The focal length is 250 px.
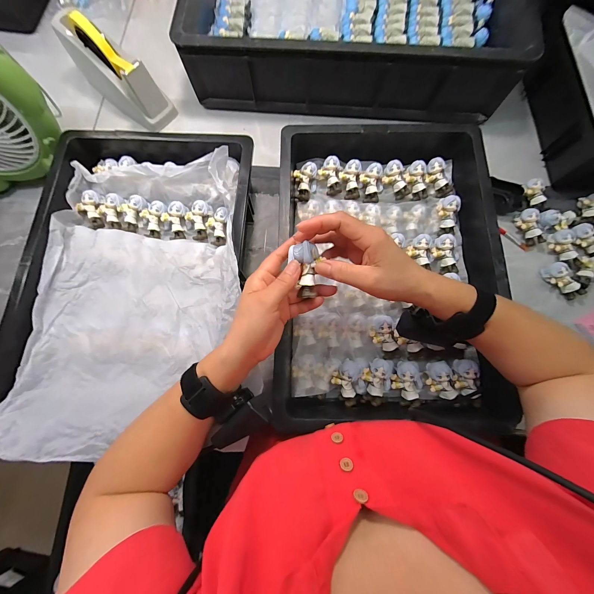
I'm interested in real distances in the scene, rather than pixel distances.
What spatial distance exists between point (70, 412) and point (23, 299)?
0.17 metres

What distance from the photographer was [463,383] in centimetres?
34.0

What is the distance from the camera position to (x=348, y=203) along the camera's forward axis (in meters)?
0.43

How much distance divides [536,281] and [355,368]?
32.8cm

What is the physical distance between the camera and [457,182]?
409 mm

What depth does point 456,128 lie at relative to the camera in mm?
385

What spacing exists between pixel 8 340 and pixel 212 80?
1.687 ft

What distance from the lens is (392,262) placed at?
0.24 metres

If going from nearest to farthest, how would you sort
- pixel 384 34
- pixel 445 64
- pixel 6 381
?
pixel 6 381 → pixel 445 64 → pixel 384 34

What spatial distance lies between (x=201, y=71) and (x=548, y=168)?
2.046ft

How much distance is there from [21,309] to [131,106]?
1.308 feet

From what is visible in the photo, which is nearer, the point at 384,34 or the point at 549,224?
the point at 549,224

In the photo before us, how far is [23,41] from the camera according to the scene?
0.56 metres

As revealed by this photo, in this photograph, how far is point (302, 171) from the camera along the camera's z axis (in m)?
0.42

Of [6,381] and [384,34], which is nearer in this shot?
[6,381]

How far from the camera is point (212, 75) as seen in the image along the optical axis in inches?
17.49

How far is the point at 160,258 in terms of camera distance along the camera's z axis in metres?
0.37

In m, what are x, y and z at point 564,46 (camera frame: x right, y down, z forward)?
(0.420, -0.393, 0.395)

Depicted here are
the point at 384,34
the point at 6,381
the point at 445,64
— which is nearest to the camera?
the point at 6,381

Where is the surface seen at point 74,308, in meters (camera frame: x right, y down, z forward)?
(-0.317, 0.016, 0.358)

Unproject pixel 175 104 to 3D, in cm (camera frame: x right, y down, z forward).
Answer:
(-24.6, -38.9, 50.9)

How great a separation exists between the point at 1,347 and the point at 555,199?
86.3 cm

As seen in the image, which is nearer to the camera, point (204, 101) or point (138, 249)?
point (138, 249)
